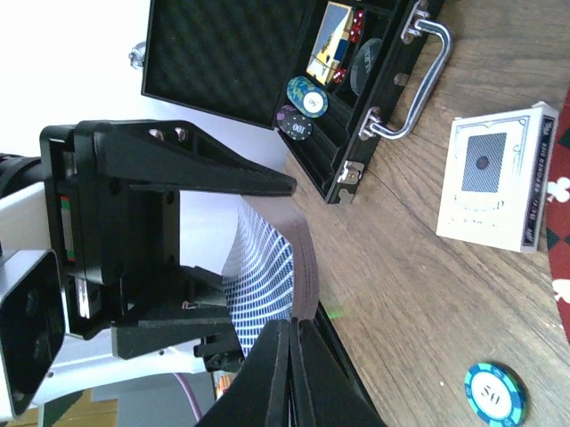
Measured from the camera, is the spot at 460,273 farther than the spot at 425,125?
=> No.
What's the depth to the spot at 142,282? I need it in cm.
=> Roughly 18.6 centimeters.
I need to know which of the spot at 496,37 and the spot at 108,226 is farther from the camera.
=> The spot at 496,37.
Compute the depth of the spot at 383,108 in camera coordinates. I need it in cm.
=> Roughly 34.7 centimeters.
